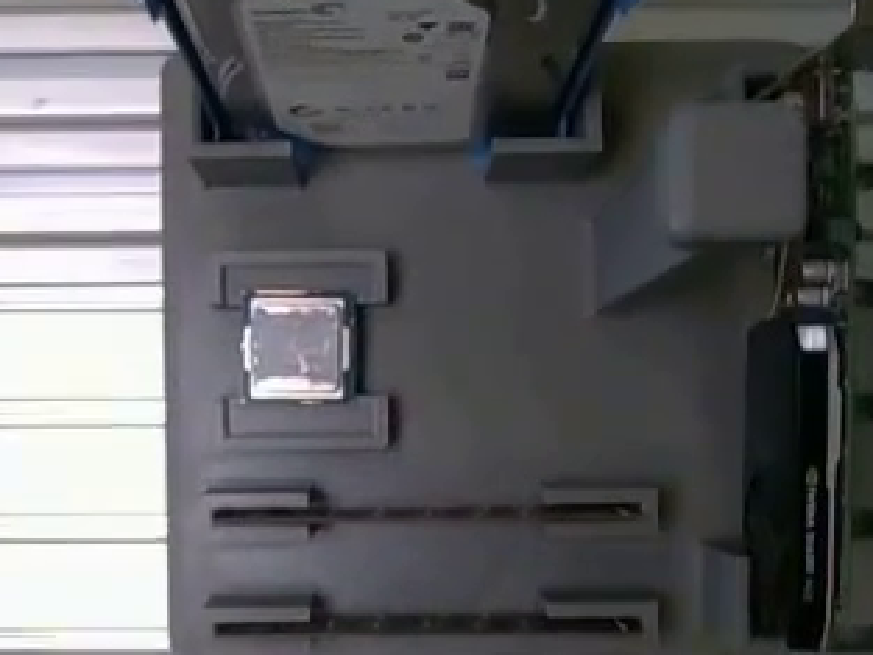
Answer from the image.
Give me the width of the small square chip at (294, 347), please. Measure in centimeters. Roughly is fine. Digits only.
3
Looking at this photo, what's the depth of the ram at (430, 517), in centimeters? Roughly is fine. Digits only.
37
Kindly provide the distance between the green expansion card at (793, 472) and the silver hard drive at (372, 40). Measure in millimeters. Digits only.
159
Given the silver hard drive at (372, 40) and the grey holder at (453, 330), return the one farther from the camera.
grey holder
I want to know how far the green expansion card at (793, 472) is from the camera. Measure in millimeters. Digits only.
298
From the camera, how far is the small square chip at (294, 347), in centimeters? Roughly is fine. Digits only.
36
